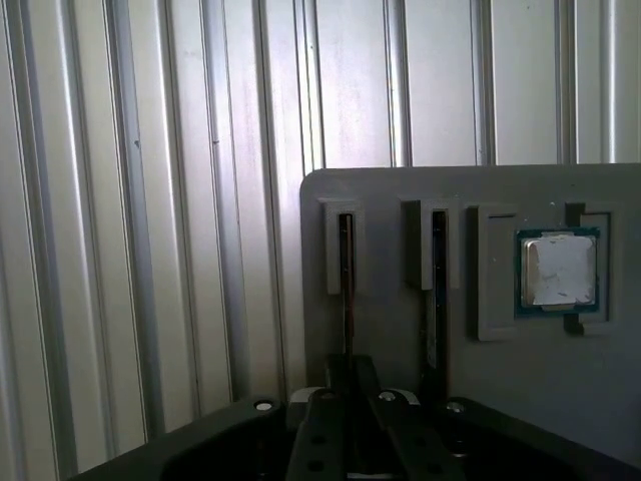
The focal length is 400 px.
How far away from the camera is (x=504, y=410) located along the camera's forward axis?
0.585ft

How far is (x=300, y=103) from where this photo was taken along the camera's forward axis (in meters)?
0.172

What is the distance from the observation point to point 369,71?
0.173 m

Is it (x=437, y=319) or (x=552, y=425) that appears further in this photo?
(x=552, y=425)

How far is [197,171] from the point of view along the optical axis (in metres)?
0.171

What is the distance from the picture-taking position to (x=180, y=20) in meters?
0.167

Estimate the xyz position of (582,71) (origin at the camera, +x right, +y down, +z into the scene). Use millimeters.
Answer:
(120, -79, 179)

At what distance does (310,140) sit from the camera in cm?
17.3

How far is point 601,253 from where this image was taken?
0.167 m

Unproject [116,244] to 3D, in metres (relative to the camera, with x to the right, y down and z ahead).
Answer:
(-0.089, -0.001, 0.171)

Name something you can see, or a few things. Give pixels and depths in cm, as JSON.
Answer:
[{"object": "ram", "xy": [346, 292], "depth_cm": 16.5}, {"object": "grey holder plate", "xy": [390, 195], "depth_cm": 16.7}, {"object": "small square silver chip", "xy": [559, 268], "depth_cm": 16.4}]

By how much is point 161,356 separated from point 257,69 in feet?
0.436

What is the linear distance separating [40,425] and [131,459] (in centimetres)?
12.9

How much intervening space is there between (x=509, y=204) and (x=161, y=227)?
0.148 m

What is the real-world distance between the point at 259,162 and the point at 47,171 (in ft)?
0.297

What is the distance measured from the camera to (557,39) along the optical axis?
0.584ft
